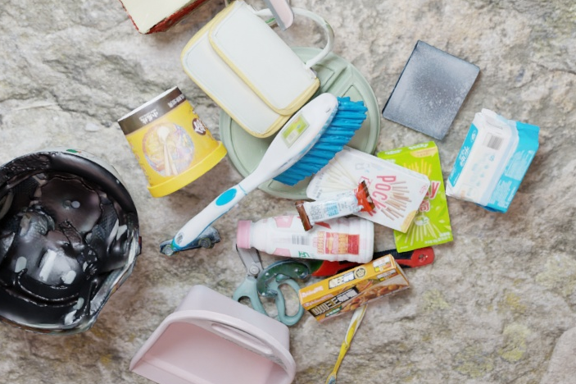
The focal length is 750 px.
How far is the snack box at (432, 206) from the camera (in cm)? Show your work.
Edge pixels: (406, 146), (426, 246)
Actual size parallel to the image plane ≈ 15.0 cm
Size in pixels = √((426 − 406)² + (246 − 146)²) = 102 px
Depth = focal length × actual size ÷ size in pixels = 750 × 15.0 ÷ 102 = 110.3 cm
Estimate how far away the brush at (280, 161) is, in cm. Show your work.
Edge pixels: (170, 254), (332, 95)
Actual size parallel to the image plane ≈ 30.6 cm
Size in pixels = √((332 − 170)² + (254 − 95)²) = 227 px
Depth = focal length × actual size ÷ size in pixels = 750 × 30.6 ÷ 227 = 101.1 cm
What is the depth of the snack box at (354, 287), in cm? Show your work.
Edge pixels: (304, 308), (402, 270)
Actual size parallel to the image plane ≈ 15.8 cm
Size in pixels = √((402 − 304)² + (308 − 270)²) = 105 px
Depth = focal length × actual size ÷ size in pixels = 750 × 15.8 ÷ 105 = 112.9 cm
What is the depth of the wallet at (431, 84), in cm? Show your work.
Edge pixels: (450, 54), (412, 129)
Actual size parallel to the image plane ≈ 11.8 cm
Size in pixels = √((450 − 412)² + (129 − 54)²) = 84 px
Depth = focal length × actual size ÷ size in pixels = 750 × 11.8 ÷ 84 = 105.4 cm
